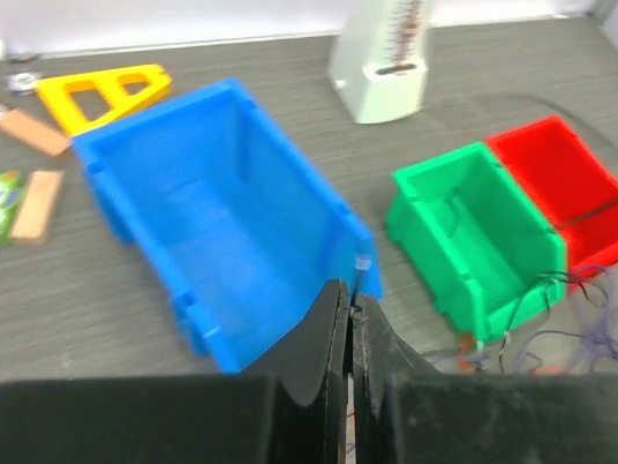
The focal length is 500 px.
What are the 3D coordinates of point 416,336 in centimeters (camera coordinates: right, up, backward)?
(10.6, -10.2, -47.8)

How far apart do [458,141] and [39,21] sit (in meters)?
0.51

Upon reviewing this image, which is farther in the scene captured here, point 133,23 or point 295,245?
point 133,23

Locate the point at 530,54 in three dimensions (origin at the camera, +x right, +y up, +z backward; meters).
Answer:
(0.343, 0.274, -0.740)

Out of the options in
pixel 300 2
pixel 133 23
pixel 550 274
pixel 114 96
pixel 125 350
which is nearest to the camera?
pixel 125 350

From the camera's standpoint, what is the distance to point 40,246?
0.48 meters

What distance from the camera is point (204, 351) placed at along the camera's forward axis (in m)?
0.43

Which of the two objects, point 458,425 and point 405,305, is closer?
point 458,425

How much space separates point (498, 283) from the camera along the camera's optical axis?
20.36 inches

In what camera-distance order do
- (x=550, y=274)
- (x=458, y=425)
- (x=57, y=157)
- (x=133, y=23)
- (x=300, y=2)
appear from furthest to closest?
1. (x=300, y=2)
2. (x=133, y=23)
3. (x=57, y=157)
4. (x=550, y=274)
5. (x=458, y=425)

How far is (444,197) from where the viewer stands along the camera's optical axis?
56.6 cm

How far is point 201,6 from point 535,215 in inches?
18.43

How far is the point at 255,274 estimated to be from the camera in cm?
49.0

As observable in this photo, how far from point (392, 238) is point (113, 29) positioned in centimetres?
41.8

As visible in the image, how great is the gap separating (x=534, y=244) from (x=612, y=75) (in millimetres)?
443

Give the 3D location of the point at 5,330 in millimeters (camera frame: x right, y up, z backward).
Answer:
(-252, -83, -440)

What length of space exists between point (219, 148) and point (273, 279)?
0.14 m

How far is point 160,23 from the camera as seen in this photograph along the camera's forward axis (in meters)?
0.64

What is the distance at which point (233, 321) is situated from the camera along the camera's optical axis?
46.2 cm

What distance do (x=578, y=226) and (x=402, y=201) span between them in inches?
9.56

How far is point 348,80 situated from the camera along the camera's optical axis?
606 millimetres

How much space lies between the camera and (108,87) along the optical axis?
57.6 centimetres

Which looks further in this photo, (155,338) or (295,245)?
(295,245)
